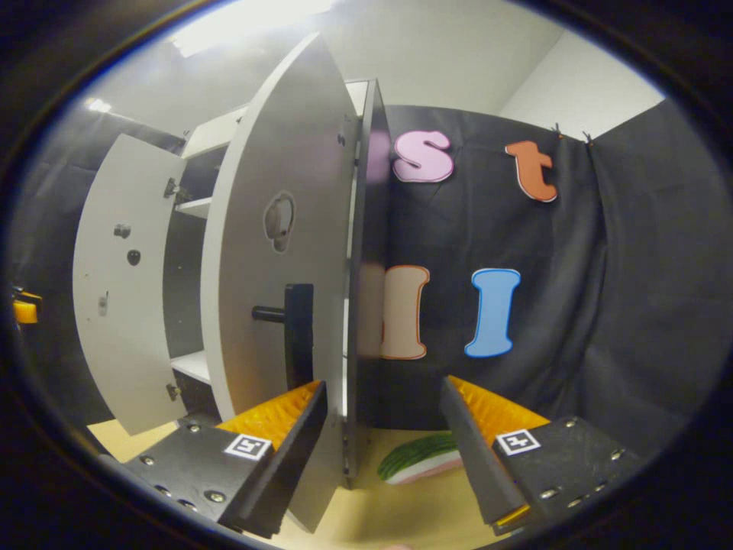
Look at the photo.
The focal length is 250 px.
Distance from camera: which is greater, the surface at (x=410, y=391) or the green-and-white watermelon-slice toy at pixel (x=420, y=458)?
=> The surface at (x=410, y=391)
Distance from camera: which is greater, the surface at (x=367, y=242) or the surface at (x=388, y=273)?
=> The surface at (x=388, y=273)
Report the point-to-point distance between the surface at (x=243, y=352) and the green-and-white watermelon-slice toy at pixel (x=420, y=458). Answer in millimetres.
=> 677 mm
